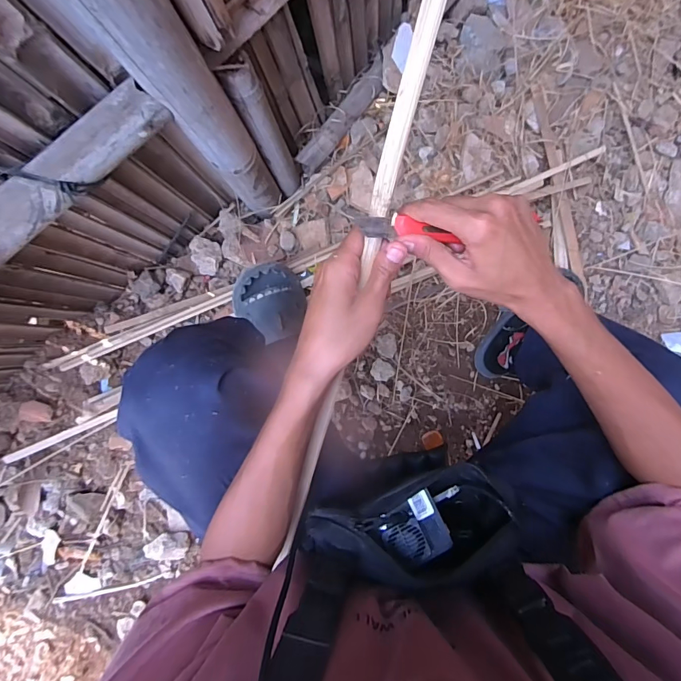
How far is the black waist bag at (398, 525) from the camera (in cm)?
45.2
